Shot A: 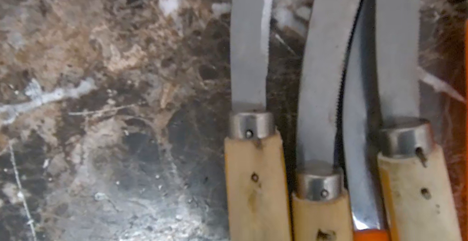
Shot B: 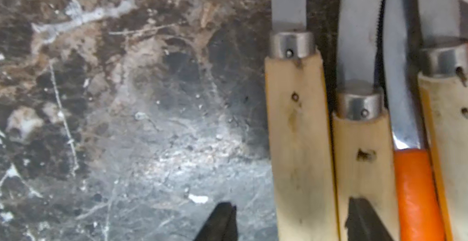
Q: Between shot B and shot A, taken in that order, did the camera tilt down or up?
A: up
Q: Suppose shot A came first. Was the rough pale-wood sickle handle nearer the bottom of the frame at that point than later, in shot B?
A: yes
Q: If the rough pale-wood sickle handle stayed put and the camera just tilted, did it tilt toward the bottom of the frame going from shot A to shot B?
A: yes
